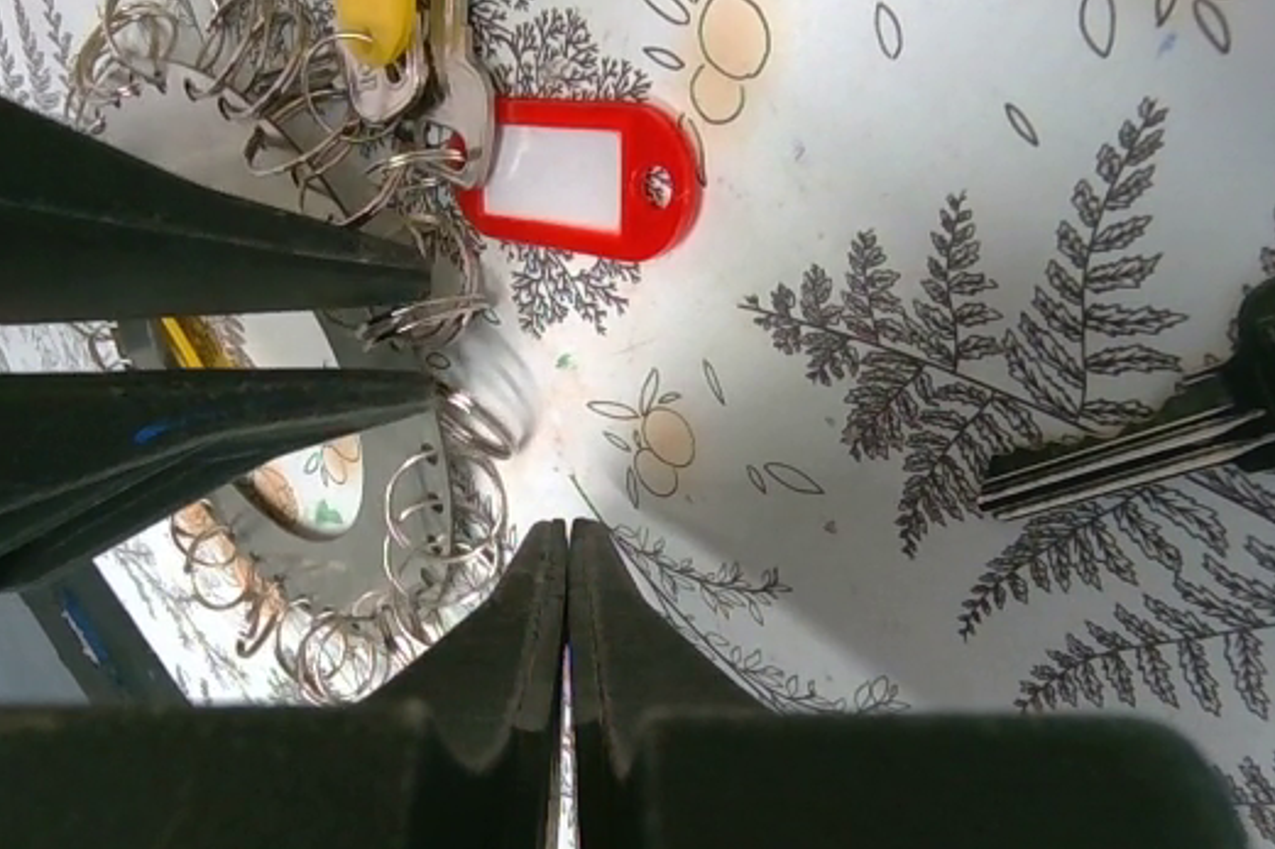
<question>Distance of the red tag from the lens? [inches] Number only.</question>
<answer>5.6</answer>
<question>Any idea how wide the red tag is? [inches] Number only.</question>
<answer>0.9</answer>
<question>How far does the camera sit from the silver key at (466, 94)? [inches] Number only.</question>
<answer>5.9</answer>
